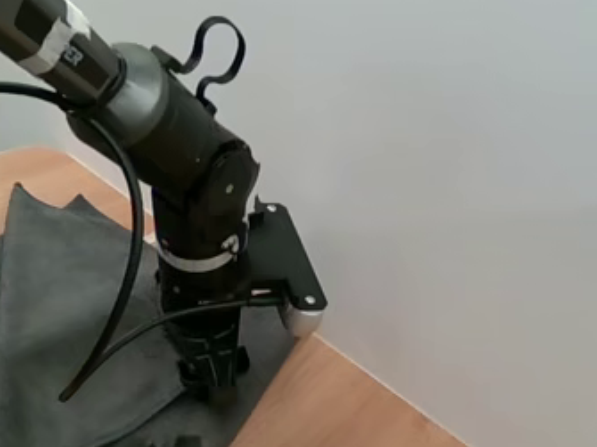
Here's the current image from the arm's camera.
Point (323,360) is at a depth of 661 millimeters.
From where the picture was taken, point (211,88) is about 661 millimeters away.
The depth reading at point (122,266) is 673 millimeters.
